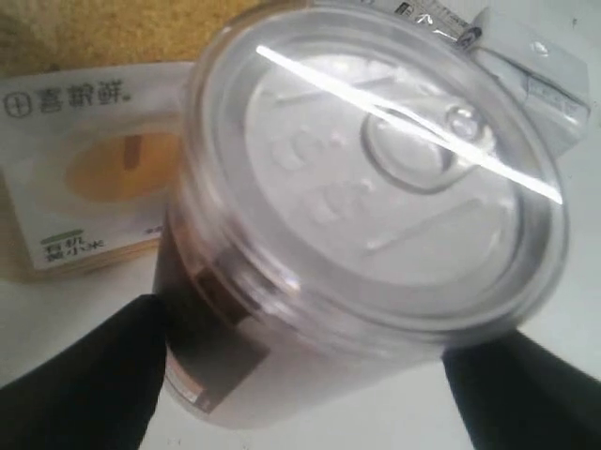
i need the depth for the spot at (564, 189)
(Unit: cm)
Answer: 29.5 centimetres
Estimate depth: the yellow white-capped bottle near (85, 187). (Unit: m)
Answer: 0.133 metres
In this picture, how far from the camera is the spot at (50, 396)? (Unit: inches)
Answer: 2.9 inches
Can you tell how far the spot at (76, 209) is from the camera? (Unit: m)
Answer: 0.138 metres
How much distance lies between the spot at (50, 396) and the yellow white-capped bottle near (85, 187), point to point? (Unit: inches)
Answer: 2.9 inches
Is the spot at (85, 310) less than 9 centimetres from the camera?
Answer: no
